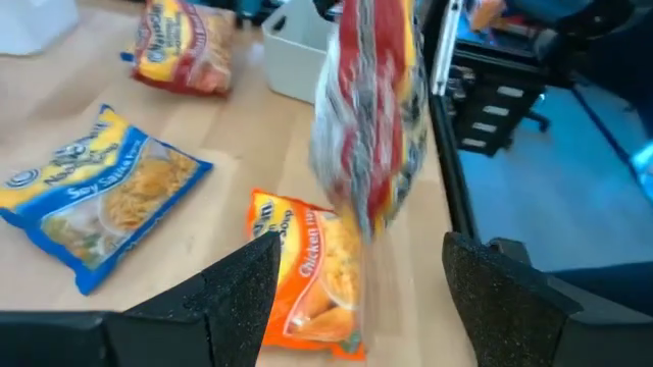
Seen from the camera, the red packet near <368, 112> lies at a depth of 139 mm.
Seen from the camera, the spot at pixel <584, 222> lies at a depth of 1606 mm.
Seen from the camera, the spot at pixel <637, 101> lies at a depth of 2389 mm.
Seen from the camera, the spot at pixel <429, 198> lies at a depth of 380 mm.
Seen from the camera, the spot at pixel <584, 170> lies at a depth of 1894 mm.
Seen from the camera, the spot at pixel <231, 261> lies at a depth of 81 mm.
